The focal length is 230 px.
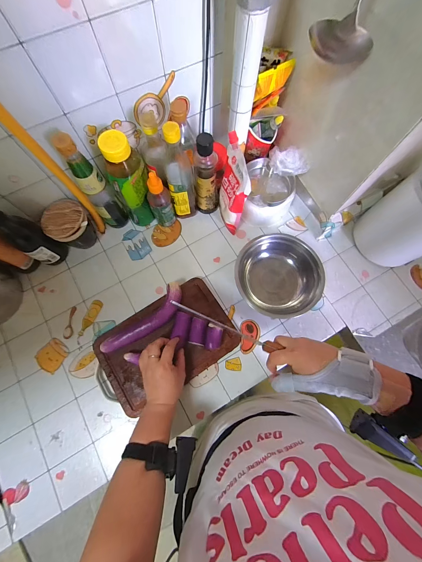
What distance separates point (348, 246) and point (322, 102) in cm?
34.3

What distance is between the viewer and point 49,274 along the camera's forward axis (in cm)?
59.9

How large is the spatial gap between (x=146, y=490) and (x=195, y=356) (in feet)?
0.783

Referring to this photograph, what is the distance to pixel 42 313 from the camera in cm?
57.4

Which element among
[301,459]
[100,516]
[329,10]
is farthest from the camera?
[329,10]

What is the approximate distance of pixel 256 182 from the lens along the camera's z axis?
596 millimetres

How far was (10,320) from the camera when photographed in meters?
0.568

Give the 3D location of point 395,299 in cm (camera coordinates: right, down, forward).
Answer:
(46.4, 4.7, 57.9)

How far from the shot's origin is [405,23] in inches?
12.05

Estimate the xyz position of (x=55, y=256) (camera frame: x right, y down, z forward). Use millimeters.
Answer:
(-386, -61, 573)

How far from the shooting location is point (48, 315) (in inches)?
22.54

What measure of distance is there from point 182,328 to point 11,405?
16.37 inches

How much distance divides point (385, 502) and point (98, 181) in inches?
24.56

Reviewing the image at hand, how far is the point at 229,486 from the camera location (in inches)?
11.20

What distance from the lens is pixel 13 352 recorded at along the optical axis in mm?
542

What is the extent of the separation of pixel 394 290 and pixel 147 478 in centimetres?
66.8

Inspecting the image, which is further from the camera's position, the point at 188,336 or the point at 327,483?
the point at 188,336

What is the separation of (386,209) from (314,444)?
20.76 inches

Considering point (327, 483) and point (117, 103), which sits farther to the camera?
point (117, 103)

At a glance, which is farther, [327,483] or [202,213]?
[202,213]

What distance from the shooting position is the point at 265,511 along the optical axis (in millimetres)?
238

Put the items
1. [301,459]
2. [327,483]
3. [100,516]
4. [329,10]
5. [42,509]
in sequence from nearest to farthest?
1. [327,483]
2. [301,459]
3. [100,516]
4. [329,10]
5. [42,509]

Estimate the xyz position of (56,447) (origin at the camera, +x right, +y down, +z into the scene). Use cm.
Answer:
(-33.0, 35.7, 49.3)
